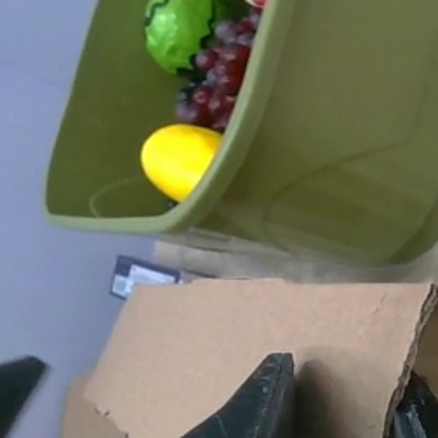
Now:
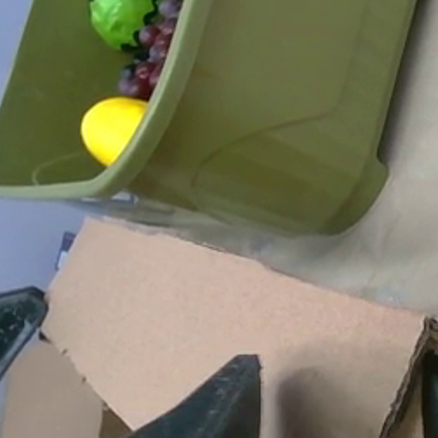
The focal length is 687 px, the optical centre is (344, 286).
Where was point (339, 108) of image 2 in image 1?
[413, 135]
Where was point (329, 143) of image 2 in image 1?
[403, 171]
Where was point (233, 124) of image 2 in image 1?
[307, 156]
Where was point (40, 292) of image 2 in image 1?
moved
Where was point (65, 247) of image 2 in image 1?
[121, 272]
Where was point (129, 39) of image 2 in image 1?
[185, 62]
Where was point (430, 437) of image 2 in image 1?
on the gripper
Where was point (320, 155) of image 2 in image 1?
[394, 184]
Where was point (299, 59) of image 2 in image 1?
[373, 87]
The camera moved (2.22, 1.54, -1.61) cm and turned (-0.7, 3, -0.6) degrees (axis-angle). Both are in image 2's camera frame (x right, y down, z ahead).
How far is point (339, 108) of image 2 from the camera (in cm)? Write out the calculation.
In image 1: (413, 135)
Lens distortion: small
Corrected for the turn = (413, 135) rotated by (0.7, -3, 0.6) degrees = (379, 127)
Parallax in x = 379 − 339 = 40 px
Pixels from centre = 379 − 344 = 35 px
Depth = (focal length × move right − pixels from centre × move ahead) / parallax = (687 × 2.22 − 35 × (-1.61)) / 40 = (1525.14 − (-56.35)) / 40 = 1581.49 / 40 = 39.5 cm
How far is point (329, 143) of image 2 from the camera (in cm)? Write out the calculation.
In image 1: (403, 171)
Lens distortion: small
Corrected for the turn = (403, 171) rotated by (0.7, -3, 0.6) degrees = (368, 163)
Parallax in x = 368 − 329 = 39 px
Pixels from centre = 368 − 344 = 24 px
Depth = (focal length × move right − pixels from centre × move ahead) / parallax = (687 × 2.22 − 24 × (-1.61)) / 39 = (1525.14 − (-38.64)) / 39 = 1563.78 / 39 = 40.1 cm
